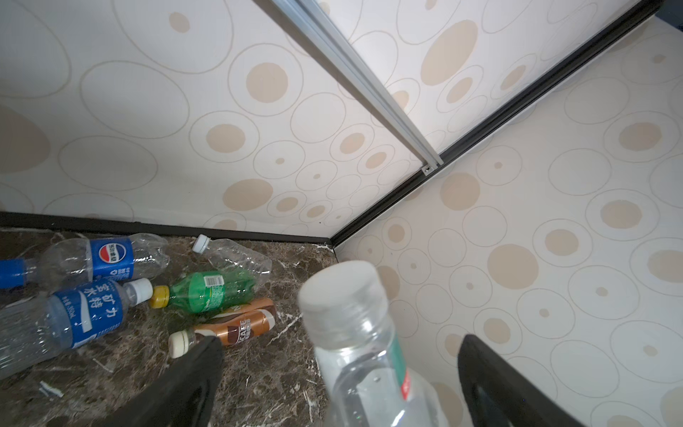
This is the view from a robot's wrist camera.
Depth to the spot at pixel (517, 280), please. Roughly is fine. The spot at pixel (517, 280) sits 59 centimeters from the camera.
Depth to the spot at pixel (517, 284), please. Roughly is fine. The spot at pixel (517, 284) sits 59 centimeters from the camera.
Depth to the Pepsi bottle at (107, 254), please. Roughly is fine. The Pepsi bottle at (107, 254) sits 32 centimeters from the camera.
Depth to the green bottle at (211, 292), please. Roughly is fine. The green bottle at (211, 292) sits 39 centimeters from the camera.
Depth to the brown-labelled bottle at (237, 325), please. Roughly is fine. The brown-labelled bottle at (237, 325) sits 40 centimeters from the camera.
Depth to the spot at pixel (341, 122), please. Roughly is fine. The spot at pixel (341, 122) sits 45 centimeters from the camera.
